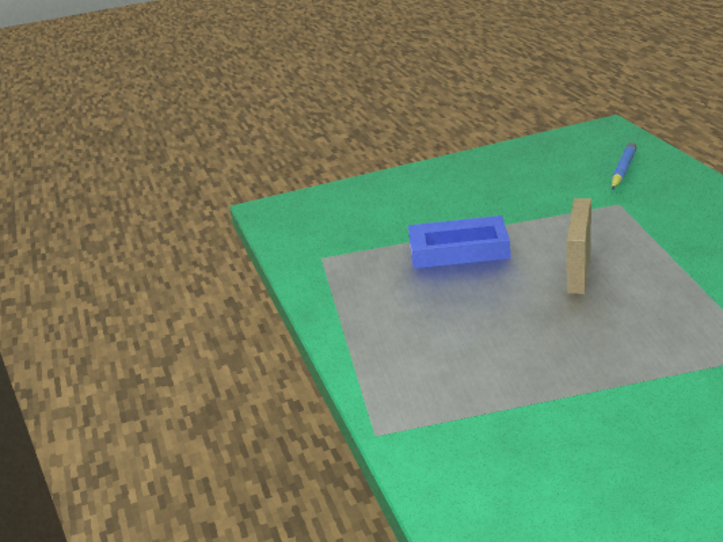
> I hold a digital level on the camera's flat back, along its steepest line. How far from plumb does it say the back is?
roughly 29°
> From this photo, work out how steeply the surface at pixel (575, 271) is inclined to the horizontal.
roughly 90°
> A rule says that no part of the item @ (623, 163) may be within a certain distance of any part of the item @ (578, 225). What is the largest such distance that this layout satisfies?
roughly 134 mm
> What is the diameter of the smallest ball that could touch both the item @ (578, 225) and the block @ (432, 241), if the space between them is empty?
roughly 64 mm
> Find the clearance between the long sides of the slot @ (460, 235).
roughly 29 mm
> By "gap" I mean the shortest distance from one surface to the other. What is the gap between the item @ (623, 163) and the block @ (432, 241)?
roughly 151 mm
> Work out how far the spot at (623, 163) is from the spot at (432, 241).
roughly 282 mm
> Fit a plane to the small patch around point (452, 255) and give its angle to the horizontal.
roughly 90°
